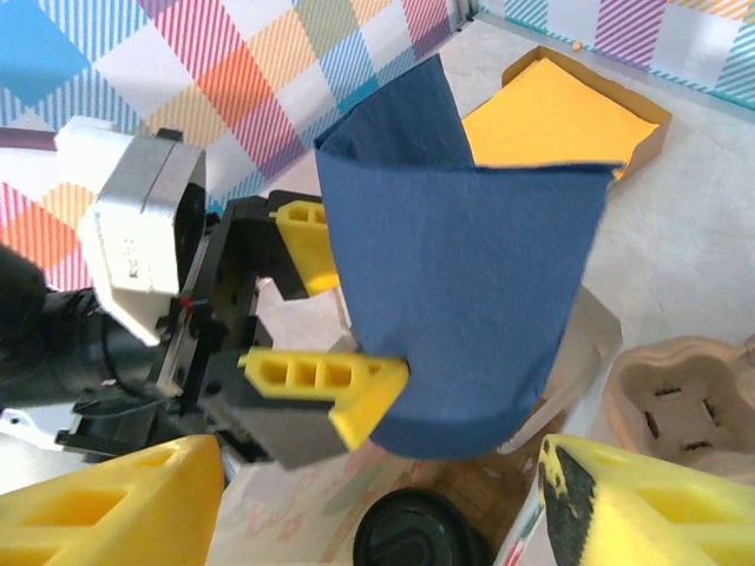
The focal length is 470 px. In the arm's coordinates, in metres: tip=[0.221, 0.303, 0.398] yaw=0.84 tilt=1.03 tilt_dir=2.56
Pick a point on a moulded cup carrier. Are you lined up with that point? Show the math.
Moulded cup carrier: at (678, 408)
Where the gripper would land if lowered straight down: (478, 537)
Error right in the image: about 0.170 m
Error up in the image: about 0.093 m
Image right, in the arm's axes = (cos(yaw), sin(yaw)) = (cos(0.84), sin(0.84)) = (0.667, 0.745)
Image up, in the arm's axes = (-sin(yaw), cos(yaw)) = (-0.745, 0.667)
Move = error right * image right + error up * image up = 0.170 * (0.667, 0.745) + 0.093 * (-0.745, 0.667) = (0.044, 0.189) m
New position = tip + move = (0.221, 0.303) + (0.044, 0.189) = (0.265, 0.492) m
Length of the move = sqrt(0.044^2 + 0.189^2) = 0.194 m
Lined up (within 0.02 m)? 0.194 >= 0.02, so no
